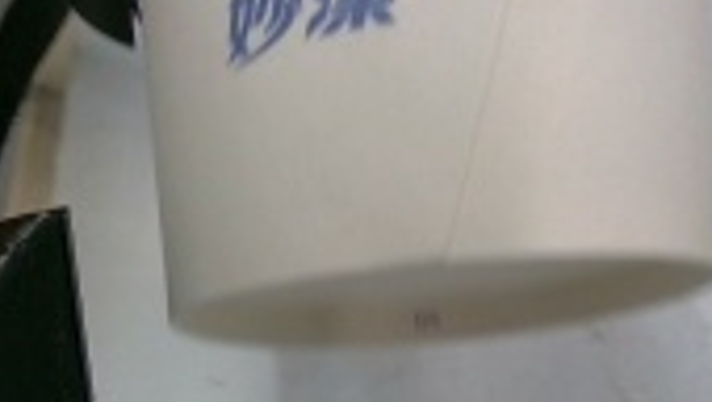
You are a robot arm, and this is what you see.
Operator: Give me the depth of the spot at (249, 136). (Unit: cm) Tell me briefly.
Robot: About 7.8 centimetres from the camera.
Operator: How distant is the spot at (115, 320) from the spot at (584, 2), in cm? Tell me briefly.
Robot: They're about 18.0 centimetres apart.
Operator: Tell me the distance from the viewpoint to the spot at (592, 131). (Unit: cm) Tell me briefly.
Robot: Roughly 7.3 centimetres from the viewpoint.
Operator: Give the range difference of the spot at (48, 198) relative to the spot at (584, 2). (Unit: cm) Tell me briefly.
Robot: Roughly 19.0 centimetres farther from the camera.
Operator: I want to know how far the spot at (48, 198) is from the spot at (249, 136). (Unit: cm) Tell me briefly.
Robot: Straight line: 20.5 centimetres.
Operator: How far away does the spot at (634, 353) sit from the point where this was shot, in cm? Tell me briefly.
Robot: Roughly 22.6 centimetres.
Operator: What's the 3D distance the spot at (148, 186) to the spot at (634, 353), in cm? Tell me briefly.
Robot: I get 14.5 centimetres.
